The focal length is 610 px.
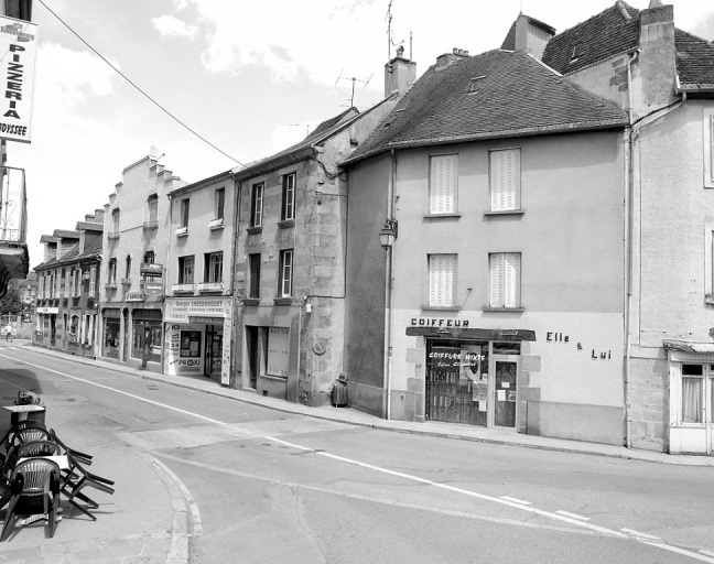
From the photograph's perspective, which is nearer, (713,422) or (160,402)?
(713,422)

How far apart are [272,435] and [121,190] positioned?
27.0 meters

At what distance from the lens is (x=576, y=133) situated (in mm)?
16469

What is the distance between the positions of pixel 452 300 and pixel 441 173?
393 centimetres

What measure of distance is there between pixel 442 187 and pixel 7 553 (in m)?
15.0

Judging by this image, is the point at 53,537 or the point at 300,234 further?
the point at 300,234

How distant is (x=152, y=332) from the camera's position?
32906mm

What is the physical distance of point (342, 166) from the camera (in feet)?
72.6

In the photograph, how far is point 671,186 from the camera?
15.4 meters

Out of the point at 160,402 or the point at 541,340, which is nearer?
the point at 541,340

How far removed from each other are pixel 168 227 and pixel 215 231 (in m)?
5.29

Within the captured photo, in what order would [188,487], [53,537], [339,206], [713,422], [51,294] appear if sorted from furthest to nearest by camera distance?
1. [51,294]
2. [339,206]
3. [713,422]
4. [188,487]
5. [53,537]

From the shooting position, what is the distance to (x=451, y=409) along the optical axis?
18.0 metres

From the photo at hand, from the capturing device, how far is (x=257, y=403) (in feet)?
70.3

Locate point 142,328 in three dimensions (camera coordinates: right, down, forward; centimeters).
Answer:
(-1204, 263, 3400)

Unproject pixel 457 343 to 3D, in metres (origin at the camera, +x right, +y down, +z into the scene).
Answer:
(3.01, 1.82, 18.05)

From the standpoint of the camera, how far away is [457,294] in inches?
709

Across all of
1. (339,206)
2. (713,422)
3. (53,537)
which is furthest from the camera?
(339,206)

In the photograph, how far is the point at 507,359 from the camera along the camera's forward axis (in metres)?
17.2

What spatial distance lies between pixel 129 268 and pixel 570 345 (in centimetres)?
2765

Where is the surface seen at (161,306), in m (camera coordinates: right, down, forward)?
(-10.24, 1.30, 31.67)

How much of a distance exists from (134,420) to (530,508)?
11.6m

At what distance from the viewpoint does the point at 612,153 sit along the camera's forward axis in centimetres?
1606
